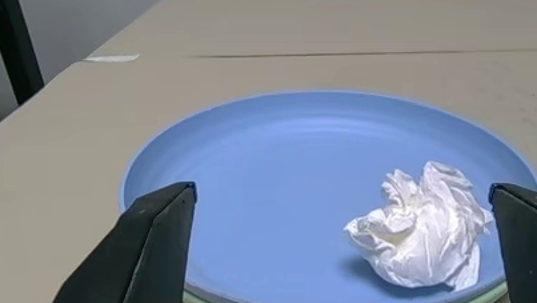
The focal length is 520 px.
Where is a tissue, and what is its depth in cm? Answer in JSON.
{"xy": [417, 240], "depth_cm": 19.1}
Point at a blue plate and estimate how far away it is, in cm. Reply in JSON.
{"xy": [284, 167], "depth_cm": 29.0}
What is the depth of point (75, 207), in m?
0.281
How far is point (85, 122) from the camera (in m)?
0.382
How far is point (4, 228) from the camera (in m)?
0.268
